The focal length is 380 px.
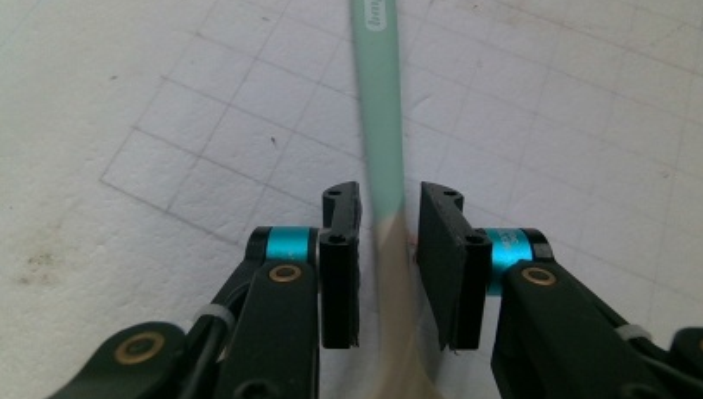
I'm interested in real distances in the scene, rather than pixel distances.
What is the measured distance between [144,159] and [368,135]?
7.1 cm

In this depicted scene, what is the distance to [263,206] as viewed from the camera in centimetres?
11.3

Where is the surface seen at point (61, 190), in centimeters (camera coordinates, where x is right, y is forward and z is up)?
(-8.8, 11.2, 0.3)

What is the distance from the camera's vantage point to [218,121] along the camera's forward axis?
0.393 feet

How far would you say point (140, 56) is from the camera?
125mm

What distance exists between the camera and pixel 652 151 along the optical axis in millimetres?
123

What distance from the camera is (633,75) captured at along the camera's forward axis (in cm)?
13.0

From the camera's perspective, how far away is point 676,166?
0.122 metres

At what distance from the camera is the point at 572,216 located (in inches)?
4.57

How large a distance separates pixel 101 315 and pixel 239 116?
2.76 inches

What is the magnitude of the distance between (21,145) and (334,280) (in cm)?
11.3

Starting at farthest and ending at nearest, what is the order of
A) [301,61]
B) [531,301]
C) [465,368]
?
[301,61] > [465,368] > [531,301]

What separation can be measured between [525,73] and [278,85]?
8.5 cm

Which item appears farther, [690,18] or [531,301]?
[690,18]

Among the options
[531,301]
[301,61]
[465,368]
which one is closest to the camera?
[531,301]

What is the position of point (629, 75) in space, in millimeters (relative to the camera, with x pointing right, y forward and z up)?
(98, 130, 44)

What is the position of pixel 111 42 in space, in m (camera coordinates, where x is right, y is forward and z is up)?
(-0.082, 0.126, 0.054)

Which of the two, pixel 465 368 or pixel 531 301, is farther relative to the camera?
pixel 465 368

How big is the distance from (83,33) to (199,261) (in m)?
0.091

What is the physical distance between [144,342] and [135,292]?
0.194 ft

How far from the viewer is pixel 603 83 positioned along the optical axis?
129mm

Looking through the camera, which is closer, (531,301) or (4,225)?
(531,301)

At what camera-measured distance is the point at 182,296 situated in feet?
0.348
